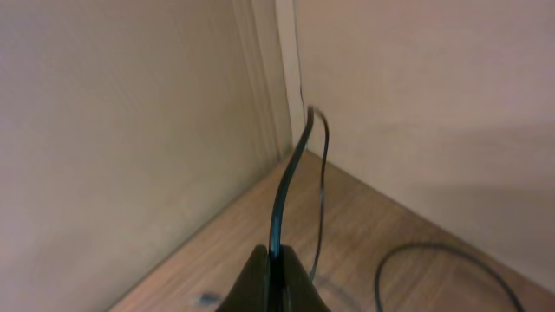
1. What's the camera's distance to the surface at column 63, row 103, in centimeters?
Around 23.8 cm
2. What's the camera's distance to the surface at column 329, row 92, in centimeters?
Around 37.4 cm
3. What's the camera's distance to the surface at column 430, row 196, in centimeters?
Around 35.0 cm
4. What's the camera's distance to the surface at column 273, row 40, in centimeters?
Around 36.9 cm
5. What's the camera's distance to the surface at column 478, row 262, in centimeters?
Around 33.7 cm
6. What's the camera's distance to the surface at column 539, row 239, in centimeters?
Around 27.6 cm
